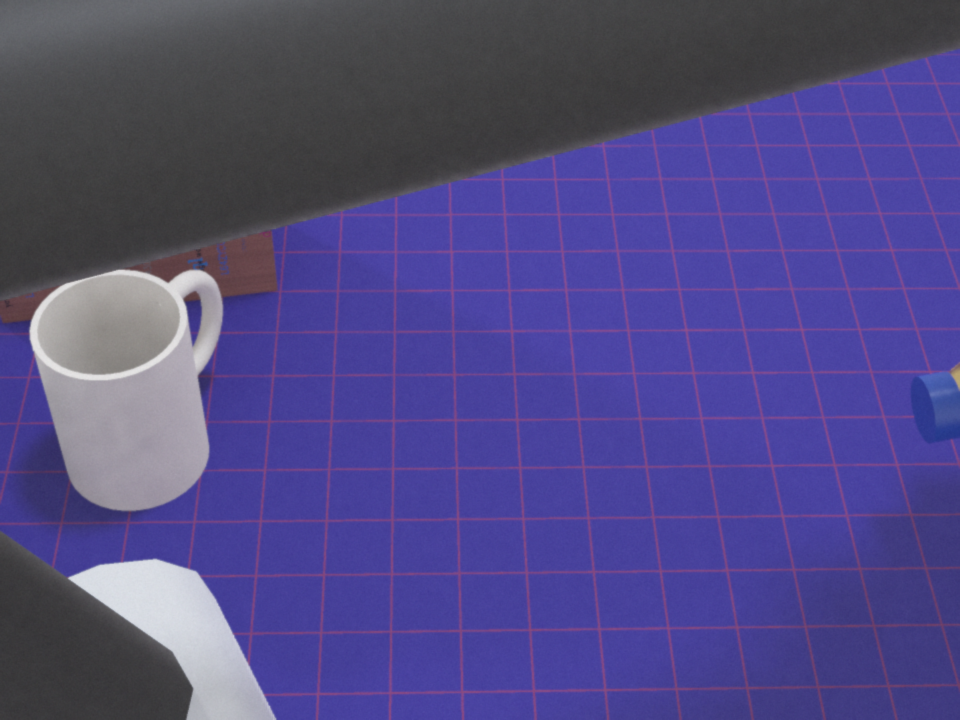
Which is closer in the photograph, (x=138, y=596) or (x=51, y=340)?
(x=138, y=596)

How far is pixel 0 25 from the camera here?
0.286 metres

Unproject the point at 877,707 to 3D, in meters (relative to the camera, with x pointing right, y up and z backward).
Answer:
(0.172, -0.150, -0.657)

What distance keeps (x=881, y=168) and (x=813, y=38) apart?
563 millimetres

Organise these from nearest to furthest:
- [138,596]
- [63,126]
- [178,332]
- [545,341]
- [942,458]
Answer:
[63,126] < [138,596] < [178,332] < [942,458] < [545,341]

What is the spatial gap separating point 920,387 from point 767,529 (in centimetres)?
10.5

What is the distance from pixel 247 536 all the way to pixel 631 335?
23.3 centimetres

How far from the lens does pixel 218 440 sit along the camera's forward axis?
75.1 centimetres

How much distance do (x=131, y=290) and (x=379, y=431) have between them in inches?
5.55

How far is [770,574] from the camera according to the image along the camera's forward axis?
70.3 centimetres

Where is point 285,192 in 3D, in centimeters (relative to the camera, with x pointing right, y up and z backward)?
(-4.1, 3.5, -32.1)

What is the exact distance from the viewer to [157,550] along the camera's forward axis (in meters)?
0.705

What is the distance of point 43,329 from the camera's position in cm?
68.4

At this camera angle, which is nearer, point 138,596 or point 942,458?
point 138,596

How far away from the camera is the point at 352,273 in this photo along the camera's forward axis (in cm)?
83.5

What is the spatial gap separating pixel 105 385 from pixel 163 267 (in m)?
0.151

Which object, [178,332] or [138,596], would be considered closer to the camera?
[138,596]

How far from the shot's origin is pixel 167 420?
68.8 centimetres

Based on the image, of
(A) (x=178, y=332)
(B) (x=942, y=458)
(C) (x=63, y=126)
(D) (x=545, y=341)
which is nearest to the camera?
(C) (x=63, y=126)

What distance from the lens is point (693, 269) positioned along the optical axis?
84.3cm

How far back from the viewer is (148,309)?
2.336 feet

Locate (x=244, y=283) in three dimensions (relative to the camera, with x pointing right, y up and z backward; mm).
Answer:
(-126, 41, -815)

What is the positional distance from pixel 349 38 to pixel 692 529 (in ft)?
1.486
